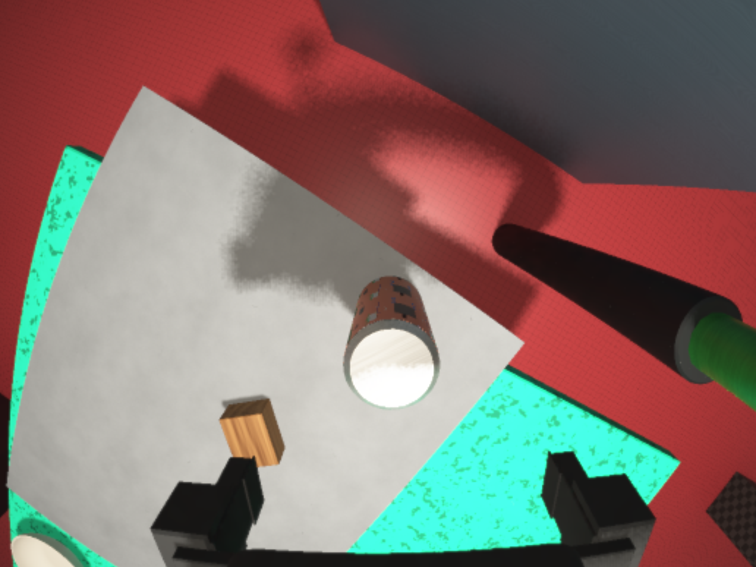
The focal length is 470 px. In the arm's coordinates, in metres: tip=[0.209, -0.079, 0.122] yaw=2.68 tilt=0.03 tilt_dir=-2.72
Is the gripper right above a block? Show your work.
Block: at (254, 431)
Spot straight below the gripper: (396, 383)
Gap right in the picture ≈ -0.119 m
Gap up in the picture ≈ -0.088 m
Picture right, in the arm's axes = (cos(yaw), sin(yaw)) = (cos(2.68), sin(2.68)) = (-0.895, 0.445)
Picture up, in the arm's axes = (-sin(yaw), cos(yaw)) = (-0.445, -0.895)
Move = gap right * picture right + gap up * picture up = -0.119 * (-0.895, 0.445) + (-0.088) * (-0.445, -0.895) = (0.146, 0.026) m
Goal = tip + move = (0.209, -0.079) + (0.146, 0.026) = (0.355, -0.053) m
Distance to move = sqrt(0.146^2 + 0.026^2) = 0.148 m
Lined up (within 0.02 m)? 0.148 >= 0.02, so no
